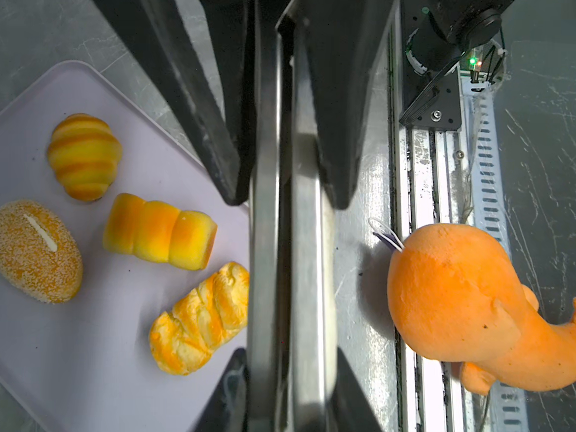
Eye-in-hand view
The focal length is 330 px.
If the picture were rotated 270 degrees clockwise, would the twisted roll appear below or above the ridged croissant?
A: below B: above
B
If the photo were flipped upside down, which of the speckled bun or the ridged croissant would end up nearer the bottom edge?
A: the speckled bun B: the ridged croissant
B
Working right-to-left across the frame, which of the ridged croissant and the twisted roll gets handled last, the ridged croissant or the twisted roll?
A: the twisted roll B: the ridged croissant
B
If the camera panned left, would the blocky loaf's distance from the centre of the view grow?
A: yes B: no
B
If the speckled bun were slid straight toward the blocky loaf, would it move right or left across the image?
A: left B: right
B
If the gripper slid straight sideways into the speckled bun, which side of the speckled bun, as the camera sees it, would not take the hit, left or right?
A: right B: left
B
